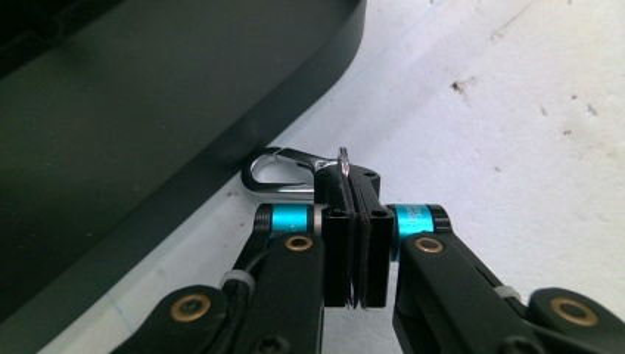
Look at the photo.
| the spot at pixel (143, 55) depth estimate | 168 millimetres. |
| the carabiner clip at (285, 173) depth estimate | 137 millimetres. |
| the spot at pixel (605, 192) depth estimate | 128 millimetres. |
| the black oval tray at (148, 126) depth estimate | 150 millimetres. |
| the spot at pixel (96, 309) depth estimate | 121 millimetres. |
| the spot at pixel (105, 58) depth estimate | 169 millimetres. |
